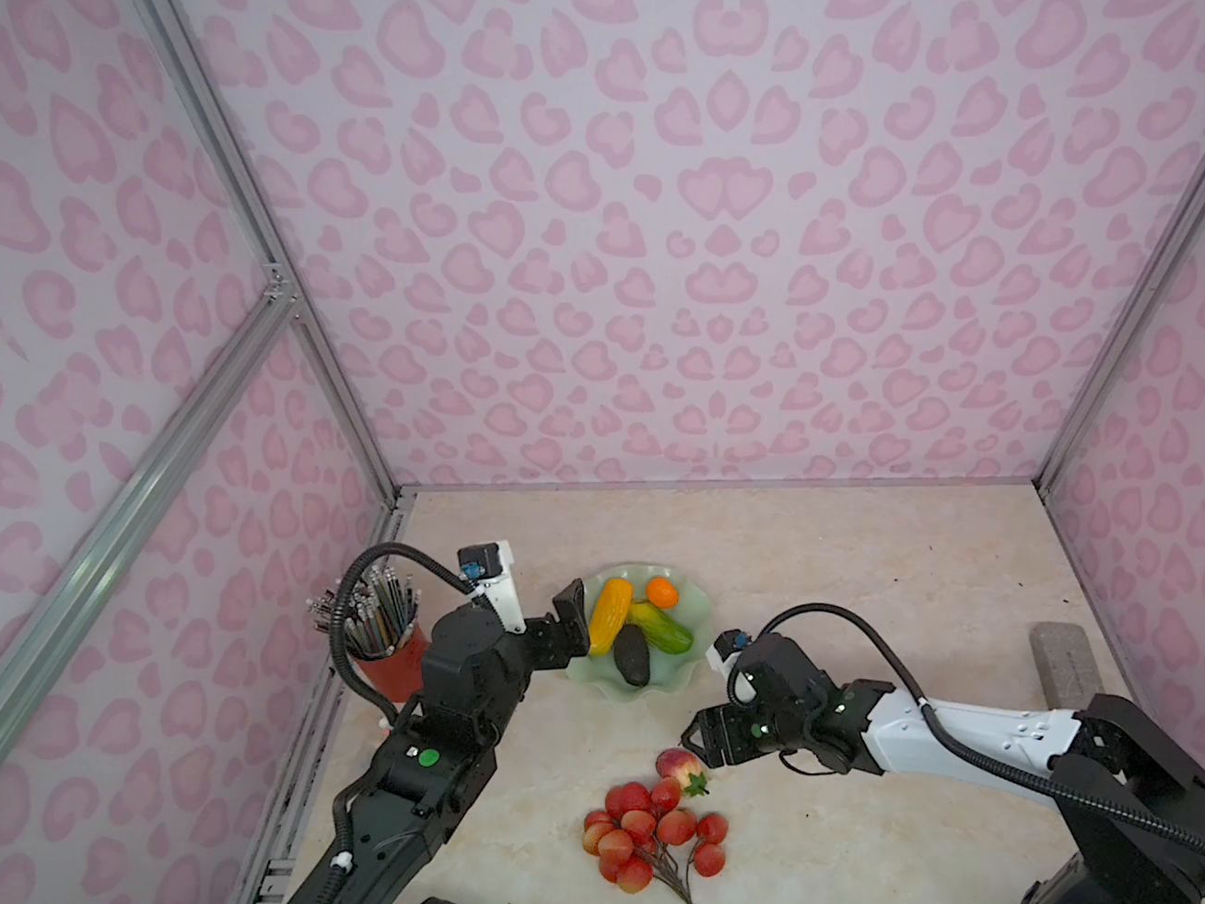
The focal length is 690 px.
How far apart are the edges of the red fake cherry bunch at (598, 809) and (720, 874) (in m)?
0.164
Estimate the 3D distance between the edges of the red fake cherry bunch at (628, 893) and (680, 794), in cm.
12.1
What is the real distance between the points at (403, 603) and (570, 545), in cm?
30.8
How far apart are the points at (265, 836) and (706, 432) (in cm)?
86.7
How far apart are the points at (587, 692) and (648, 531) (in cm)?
32.2
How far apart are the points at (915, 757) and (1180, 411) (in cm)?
70.7
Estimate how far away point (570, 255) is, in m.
0.953
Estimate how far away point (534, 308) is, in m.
1.011
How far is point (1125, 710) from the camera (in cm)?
49.0
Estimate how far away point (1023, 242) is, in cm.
94.2
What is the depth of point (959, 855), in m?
0.838
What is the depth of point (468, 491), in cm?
124.5
